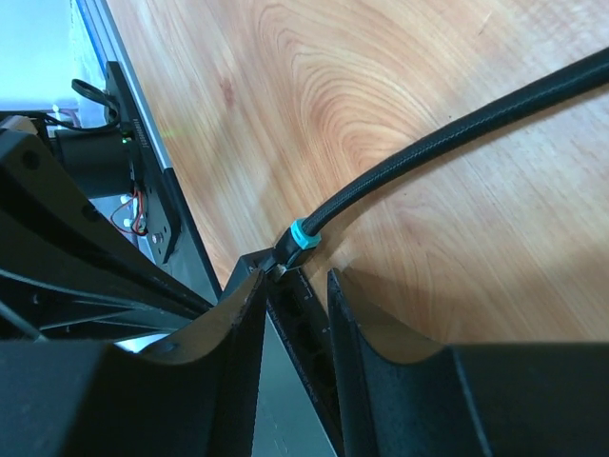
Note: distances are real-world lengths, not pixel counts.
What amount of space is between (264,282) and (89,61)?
46.9cm

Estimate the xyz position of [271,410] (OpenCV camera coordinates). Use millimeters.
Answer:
(-13, 86, 171)

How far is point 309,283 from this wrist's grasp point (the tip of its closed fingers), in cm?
2.0

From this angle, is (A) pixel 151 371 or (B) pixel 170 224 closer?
(A) pixel 151 371

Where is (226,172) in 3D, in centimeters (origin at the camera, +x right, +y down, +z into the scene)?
(-4.3, -3.2, 21.5)

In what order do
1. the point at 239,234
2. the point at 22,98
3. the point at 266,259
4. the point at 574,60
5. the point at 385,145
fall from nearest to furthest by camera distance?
1. the point at 574,60
2. the point at 385,145
3. the point at 266,259
4. the point at 239,234
5. the point at 22,98

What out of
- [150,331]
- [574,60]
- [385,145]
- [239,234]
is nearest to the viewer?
[574,60]

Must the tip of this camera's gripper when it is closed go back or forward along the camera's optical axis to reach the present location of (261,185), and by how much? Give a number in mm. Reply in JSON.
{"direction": "forward", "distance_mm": 37}

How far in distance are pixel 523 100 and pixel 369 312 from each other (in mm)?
60

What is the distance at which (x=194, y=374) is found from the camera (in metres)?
0.046

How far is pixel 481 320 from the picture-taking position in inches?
4.02

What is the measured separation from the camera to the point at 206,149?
0.233 metres

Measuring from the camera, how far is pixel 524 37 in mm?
79

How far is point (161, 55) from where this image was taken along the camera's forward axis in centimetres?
26.4

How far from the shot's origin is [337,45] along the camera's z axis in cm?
12.4

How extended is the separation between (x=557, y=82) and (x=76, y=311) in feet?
0.663

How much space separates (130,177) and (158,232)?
0.180 feet

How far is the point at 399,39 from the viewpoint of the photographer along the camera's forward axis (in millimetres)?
105

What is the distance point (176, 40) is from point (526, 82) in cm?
22.0

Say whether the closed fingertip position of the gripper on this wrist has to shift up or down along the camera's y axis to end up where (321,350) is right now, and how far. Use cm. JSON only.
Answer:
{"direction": "down", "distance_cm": 3.1}

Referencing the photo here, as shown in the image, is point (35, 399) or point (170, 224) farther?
point (170, 224)

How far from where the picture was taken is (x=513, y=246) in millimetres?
91

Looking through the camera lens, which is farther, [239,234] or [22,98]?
[22,98]

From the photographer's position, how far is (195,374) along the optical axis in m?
0.046

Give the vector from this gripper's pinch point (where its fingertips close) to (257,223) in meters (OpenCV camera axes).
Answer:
(-0.022, -0.022, 0.049)

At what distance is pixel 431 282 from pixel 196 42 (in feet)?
0.617

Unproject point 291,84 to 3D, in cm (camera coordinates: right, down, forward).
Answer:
(-0.3, -5.8, 14.9)
